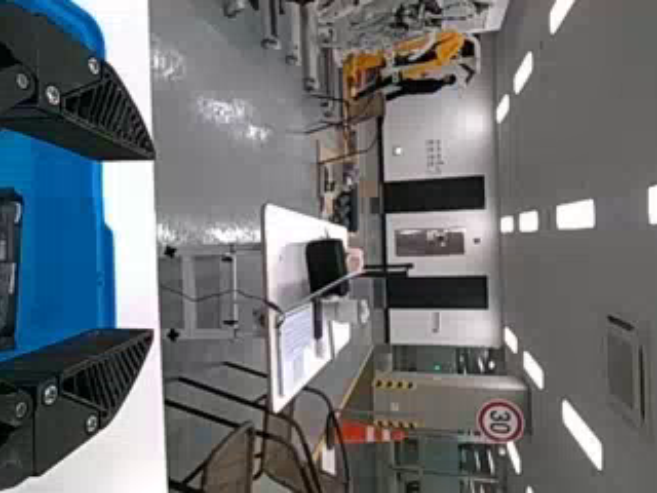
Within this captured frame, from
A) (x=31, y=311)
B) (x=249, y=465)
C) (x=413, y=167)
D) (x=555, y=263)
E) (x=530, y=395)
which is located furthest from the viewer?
(x=413, y=167)

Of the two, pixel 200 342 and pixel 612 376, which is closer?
pixel 200 342

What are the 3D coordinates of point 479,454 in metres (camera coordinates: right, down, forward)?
(3.043, 4.226, 9.158)

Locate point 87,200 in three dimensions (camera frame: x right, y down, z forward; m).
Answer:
(-0.231, -0.045, 0.411)

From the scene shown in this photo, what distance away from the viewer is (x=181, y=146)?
85.73 inches

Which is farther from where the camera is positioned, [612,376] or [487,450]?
[487,450]

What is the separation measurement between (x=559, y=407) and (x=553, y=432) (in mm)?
509

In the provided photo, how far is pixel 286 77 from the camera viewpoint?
12.386ft

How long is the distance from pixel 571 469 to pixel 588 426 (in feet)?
2.959

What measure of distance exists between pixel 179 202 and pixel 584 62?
4429mm

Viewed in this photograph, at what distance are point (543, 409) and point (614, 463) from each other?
7.962 ft

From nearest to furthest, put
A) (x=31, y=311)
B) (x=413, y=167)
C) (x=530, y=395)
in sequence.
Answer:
(x=31, y=311) < (x=530, y=395) < (x=413, y=167)

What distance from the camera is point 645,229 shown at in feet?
11.530

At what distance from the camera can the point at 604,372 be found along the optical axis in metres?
4.362

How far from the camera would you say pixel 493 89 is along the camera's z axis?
313.34 inches

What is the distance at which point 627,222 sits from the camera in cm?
381.6

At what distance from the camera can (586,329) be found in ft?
15.756

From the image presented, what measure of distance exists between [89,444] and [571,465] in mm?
6201

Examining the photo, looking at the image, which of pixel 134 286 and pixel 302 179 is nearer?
pixel 134 286

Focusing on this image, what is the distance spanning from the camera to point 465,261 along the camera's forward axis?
323.87 inches

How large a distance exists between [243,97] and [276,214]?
1852 mm

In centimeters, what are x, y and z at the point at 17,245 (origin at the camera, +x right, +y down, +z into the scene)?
(-22.5, -0.1, 30.7)

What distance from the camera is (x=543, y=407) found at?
256.63 inches
